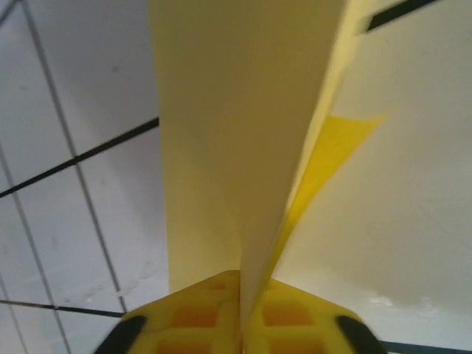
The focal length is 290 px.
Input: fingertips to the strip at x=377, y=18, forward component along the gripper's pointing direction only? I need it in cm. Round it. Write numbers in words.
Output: Two centimetres.
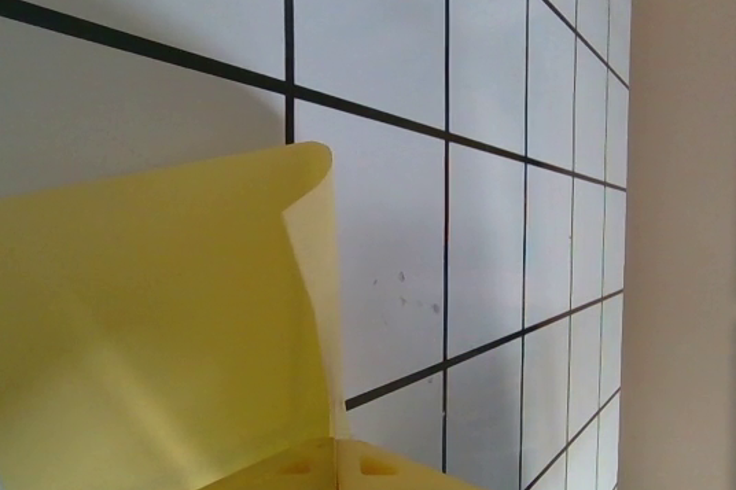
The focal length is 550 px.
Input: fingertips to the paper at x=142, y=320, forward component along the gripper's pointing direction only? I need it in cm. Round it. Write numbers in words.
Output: Three centimetres.
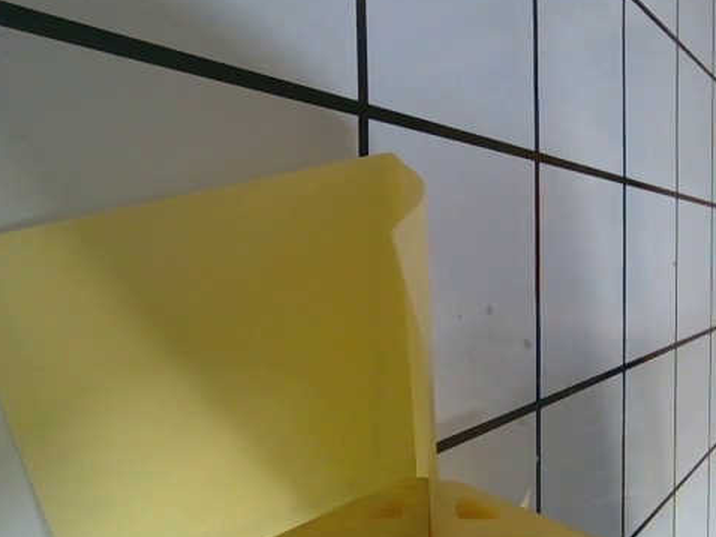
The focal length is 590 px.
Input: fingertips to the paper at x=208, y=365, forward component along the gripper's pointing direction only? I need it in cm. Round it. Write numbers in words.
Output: Three centimetres.
